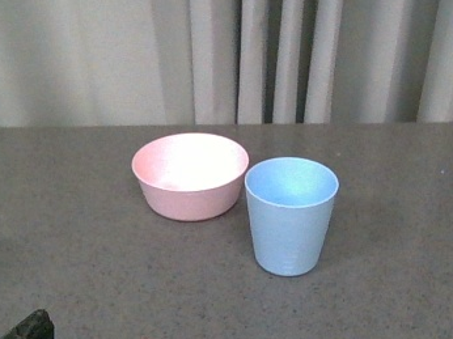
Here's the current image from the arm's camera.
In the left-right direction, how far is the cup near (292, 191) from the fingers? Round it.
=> 0.05 metres right
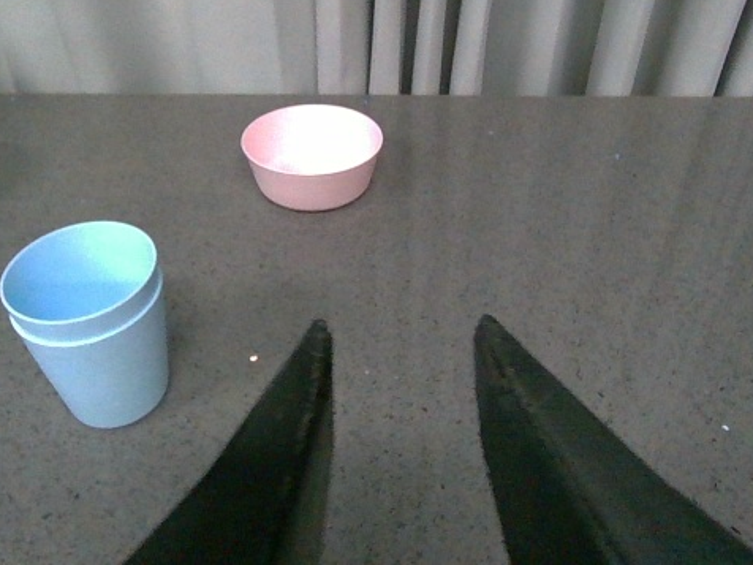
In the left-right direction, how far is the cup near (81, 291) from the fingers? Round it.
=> 0.16 metres left
